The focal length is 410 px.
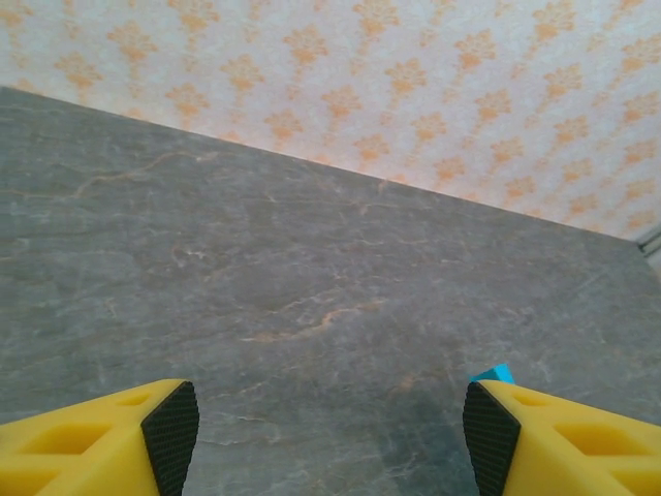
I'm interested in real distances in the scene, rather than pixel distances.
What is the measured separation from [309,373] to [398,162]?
391 mm

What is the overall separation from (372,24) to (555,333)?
0.488 meters

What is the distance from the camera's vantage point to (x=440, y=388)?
0.462 meters

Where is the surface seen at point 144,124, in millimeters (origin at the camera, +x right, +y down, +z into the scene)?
(-259, -178, 577)

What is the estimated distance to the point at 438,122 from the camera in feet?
2.019

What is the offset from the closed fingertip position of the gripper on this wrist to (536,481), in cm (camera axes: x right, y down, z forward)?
(3.2, 0.2, -3.0)

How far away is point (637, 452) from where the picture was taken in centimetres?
6.2

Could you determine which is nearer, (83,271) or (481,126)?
(83,271)

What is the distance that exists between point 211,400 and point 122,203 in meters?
0.261

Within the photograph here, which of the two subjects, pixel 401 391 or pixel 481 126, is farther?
pixel 481 126

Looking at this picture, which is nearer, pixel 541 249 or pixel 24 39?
pixel 24 39

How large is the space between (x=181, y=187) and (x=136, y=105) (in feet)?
0.527

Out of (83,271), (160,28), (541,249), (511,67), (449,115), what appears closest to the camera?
(83,271)

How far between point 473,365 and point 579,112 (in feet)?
1.367

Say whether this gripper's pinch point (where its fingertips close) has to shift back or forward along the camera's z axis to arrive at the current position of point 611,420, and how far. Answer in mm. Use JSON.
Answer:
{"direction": "back", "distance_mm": 24}

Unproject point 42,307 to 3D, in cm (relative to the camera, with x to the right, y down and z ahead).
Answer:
(-26.9, 5.6, 38.3)

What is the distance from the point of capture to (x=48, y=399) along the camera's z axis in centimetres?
33.9

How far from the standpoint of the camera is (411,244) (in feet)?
1.952

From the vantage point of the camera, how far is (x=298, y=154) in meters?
0.637

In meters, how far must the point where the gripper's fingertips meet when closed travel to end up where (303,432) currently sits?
0.325

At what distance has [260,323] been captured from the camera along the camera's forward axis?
0.443 metres

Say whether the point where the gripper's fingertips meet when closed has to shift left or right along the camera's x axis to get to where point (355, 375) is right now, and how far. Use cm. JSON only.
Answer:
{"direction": "right", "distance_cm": 3.2}

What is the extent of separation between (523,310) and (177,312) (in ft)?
1.536

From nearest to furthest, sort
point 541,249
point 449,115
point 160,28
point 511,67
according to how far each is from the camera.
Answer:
point 160,28 → point 511,67 → point 449,115 → point 541,249

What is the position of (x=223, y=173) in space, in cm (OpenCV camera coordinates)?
(-14.2, -10.6, 56.6)

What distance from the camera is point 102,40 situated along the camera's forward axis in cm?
51.8

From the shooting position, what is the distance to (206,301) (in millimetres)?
439
